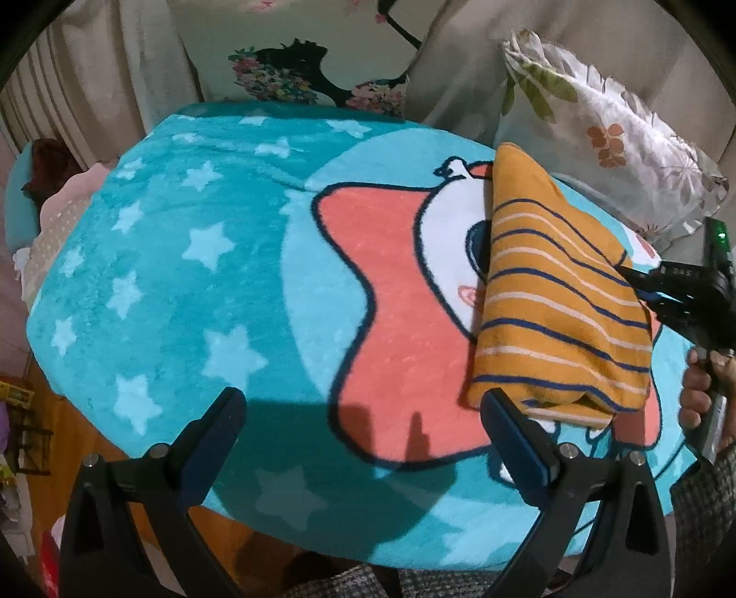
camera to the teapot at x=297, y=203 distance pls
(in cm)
No teapot in view, so I can't say.
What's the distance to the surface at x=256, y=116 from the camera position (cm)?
approximately 32.7 cm
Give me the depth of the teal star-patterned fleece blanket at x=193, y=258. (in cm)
approximately 23.1 cm
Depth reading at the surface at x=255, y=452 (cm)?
approximately 17.4 cm
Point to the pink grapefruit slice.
The camera can't see the pink grapefruit slice from here.
